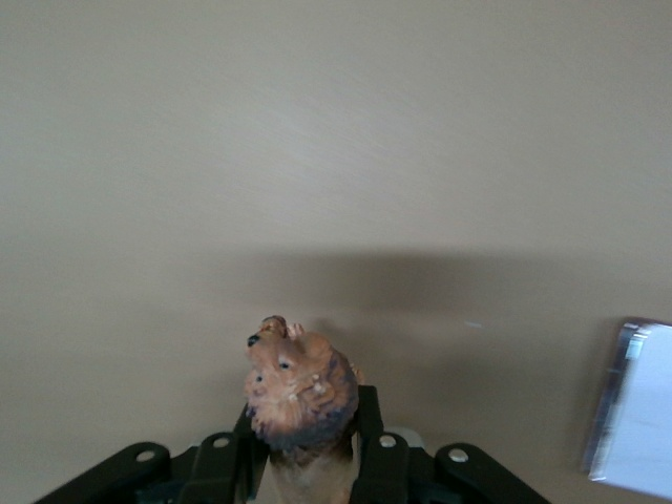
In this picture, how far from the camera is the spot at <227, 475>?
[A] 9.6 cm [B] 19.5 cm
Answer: A
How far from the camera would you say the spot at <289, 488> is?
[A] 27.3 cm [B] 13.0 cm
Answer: B
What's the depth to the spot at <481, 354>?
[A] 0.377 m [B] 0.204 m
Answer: B
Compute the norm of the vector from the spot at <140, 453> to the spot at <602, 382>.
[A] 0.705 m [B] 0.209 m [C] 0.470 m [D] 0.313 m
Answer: B
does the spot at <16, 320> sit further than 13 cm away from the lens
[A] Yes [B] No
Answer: A
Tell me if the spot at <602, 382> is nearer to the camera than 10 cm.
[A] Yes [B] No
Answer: B
